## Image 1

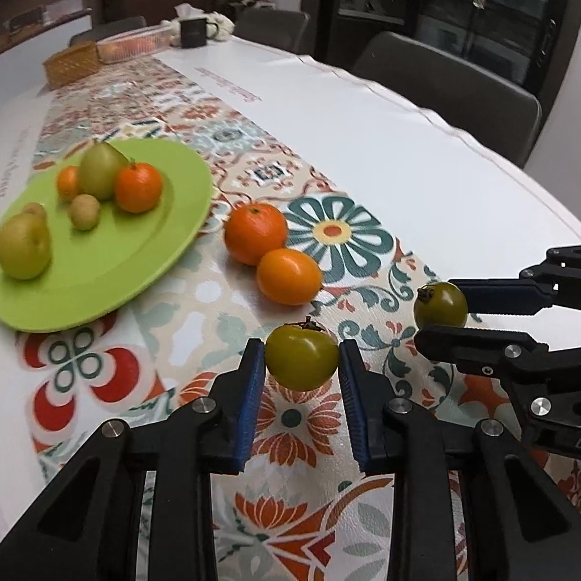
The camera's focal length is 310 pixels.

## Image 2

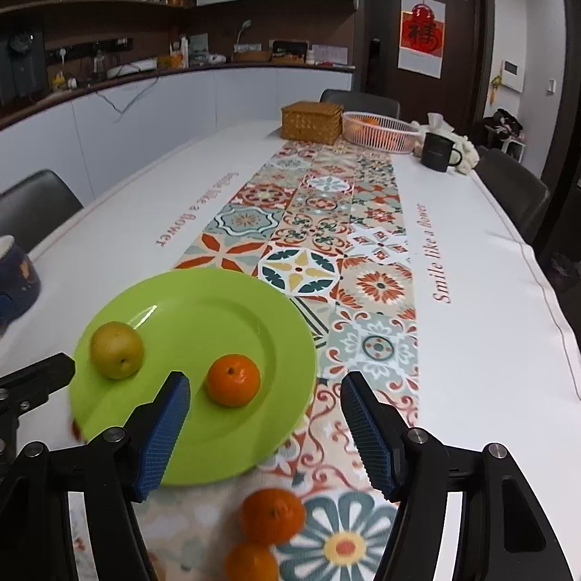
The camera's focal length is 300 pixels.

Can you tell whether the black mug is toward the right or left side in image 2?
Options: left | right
right
